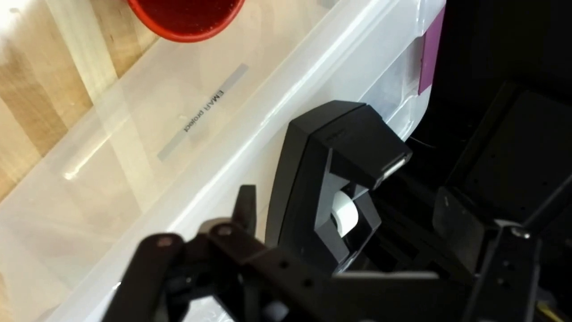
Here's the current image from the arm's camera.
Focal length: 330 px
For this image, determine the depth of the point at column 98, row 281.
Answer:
17.9 centimeters
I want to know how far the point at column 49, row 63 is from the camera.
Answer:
23.8 centimeters
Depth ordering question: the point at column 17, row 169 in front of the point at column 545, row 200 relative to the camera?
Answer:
yes
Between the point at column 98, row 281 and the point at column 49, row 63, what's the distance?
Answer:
16.4 centimeters
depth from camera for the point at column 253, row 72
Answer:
22.1 centimeters
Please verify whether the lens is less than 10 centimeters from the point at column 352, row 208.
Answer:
no
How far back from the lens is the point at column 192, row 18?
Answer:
23.9 centimeters
